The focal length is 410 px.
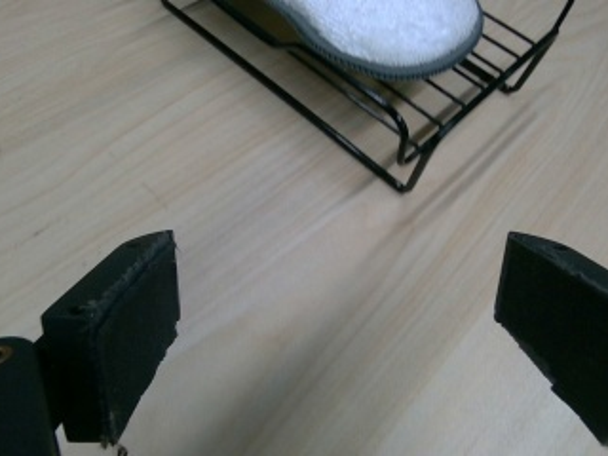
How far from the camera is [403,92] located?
0.236 metres

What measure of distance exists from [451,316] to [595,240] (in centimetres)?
8.9

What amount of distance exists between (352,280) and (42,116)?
173 millimetres

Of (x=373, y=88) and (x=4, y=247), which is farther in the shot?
(x=373, y=88)

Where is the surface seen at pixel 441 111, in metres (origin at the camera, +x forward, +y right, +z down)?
(0.232, 0.077, -0.066)

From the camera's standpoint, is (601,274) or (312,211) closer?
(601,274)

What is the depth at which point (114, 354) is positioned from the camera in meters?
0.068

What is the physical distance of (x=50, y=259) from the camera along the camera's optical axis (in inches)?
6.66

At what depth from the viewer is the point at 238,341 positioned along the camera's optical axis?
16.0 cm

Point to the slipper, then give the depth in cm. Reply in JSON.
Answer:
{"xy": [394, 29], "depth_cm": 19.2}

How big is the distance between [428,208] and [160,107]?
0.479ft

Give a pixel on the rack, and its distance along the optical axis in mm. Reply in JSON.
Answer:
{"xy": [394, 124], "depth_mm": 222}

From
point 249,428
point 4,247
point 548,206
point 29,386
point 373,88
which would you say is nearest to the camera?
point 29,386

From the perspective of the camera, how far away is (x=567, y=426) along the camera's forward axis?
0.510 feet

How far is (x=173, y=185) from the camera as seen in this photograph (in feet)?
0.629

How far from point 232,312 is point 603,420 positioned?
0.124m

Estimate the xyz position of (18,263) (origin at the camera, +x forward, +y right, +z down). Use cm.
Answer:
(16.7, -11.7, 1.4)

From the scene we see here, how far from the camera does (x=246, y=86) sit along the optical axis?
22.8 centimetres

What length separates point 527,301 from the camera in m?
0.087
